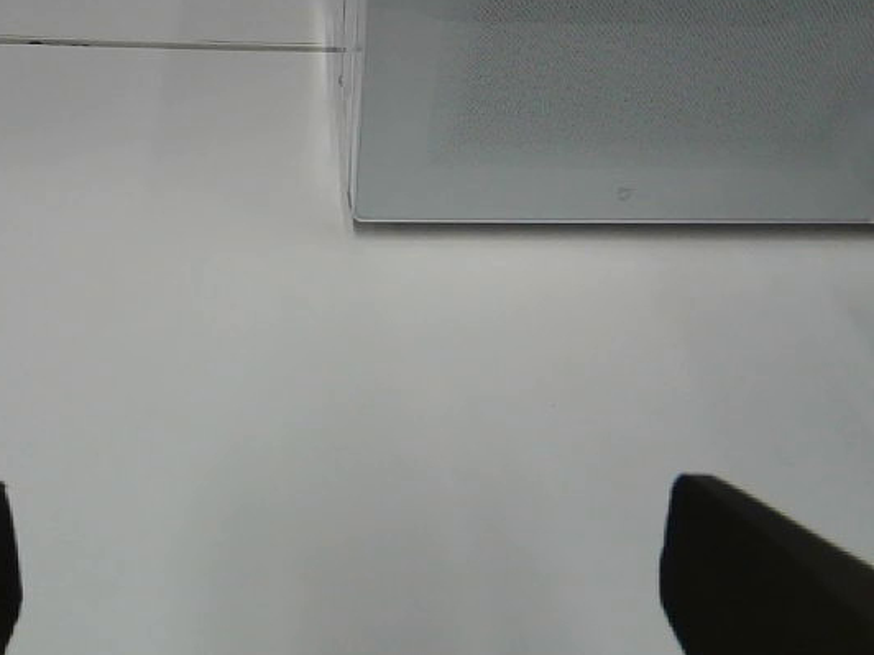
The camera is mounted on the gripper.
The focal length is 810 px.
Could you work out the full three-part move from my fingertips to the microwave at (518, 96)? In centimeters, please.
Approximately 10.1 centimetres to the right, 3.2 centimetres up and 36.4 centimetres forward.

